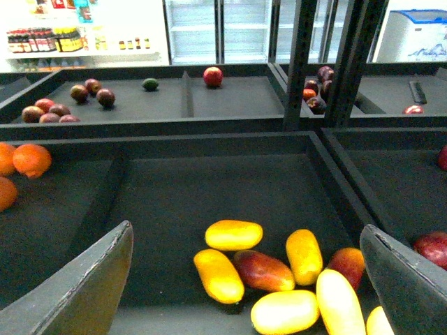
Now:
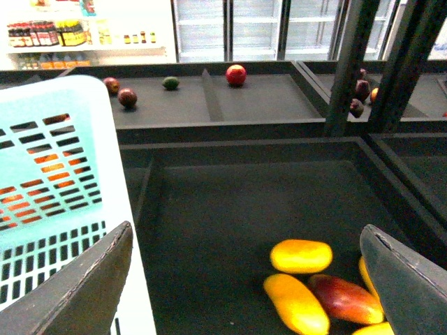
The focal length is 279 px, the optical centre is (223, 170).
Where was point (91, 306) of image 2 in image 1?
on the gripper
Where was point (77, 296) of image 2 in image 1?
on the gripper
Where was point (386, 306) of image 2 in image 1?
on the gripper
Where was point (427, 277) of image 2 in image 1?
on the gripper
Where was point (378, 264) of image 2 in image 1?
on the gripper
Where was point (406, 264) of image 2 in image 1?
on the gripper
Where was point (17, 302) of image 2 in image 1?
on the gripper
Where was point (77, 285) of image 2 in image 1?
on the gripper
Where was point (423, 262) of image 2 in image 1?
on the gripper
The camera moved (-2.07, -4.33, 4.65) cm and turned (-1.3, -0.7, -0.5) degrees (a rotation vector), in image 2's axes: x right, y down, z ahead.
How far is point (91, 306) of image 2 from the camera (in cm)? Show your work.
In image 1: it moves with the camera, so can't triangulate
Depth ≈ 7.4 cm
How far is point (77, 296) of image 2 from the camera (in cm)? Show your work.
In image 1: it moves with the camera, so can't triangulate
Depth ≈ 6.8 cm
